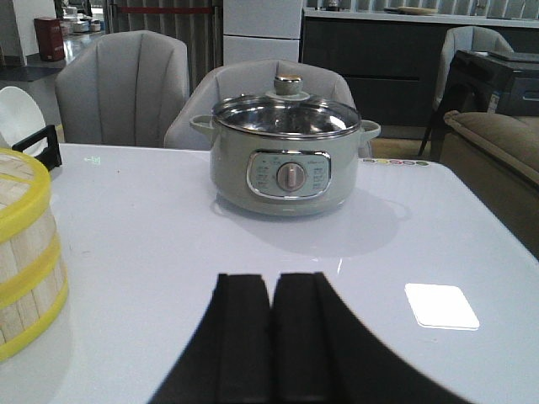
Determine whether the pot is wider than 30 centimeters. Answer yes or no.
No.
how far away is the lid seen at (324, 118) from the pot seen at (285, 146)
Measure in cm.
Measured in 3D, the distance from the pot seen at (285, 146) to the lid seen at (324, 118) is 12.5 centimeters.
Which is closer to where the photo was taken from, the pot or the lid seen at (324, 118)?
For the pot versus the lid seen at (324, 118), closer to the camera is the pot.
